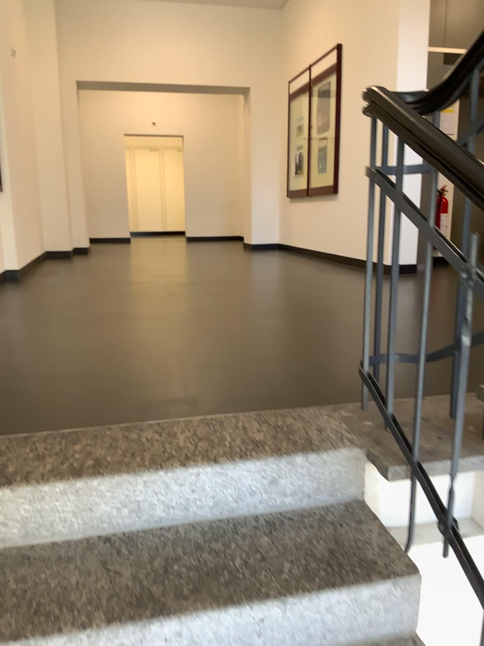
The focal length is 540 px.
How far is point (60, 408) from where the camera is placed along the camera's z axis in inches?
69.6

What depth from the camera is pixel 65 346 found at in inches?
102

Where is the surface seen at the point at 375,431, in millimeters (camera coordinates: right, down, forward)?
(391, 335, 1565)

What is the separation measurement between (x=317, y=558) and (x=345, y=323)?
6.31 feet

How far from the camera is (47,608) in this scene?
1.10m

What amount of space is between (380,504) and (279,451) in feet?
1.04

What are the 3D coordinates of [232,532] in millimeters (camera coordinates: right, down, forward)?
(-23, 543, 1353)

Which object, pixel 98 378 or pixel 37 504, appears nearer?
pixel 37 504

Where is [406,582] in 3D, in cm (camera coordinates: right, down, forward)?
(37, 60, 121)

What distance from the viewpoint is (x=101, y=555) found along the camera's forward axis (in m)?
1.27

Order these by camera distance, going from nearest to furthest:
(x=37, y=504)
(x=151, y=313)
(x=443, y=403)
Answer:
(x=37, y=504) < (x=443, y=403) < (x=151, y=313)

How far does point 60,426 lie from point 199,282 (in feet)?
9.69

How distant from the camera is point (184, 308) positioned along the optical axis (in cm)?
350

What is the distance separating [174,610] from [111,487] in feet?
1.11

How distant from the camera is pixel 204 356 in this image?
2.39m

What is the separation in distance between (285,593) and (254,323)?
1982 millimetres

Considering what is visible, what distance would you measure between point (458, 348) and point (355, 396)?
31.0 inches

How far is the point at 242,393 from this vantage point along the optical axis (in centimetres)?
189

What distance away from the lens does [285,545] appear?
1.30 m

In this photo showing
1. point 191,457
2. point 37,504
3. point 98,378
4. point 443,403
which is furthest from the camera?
point 98,378

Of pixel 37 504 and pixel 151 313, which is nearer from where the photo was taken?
pixel 37 504

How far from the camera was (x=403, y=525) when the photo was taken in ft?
4.85
